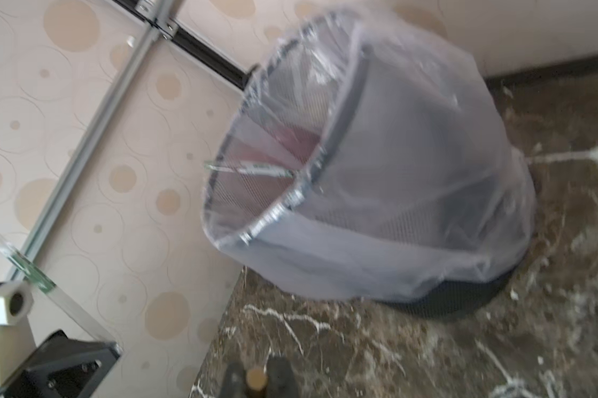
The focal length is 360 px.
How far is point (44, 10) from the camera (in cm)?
72.6
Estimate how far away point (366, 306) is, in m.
0.49
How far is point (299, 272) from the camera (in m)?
0.31
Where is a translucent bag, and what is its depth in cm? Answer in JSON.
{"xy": [368, 193], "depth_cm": 25.2}
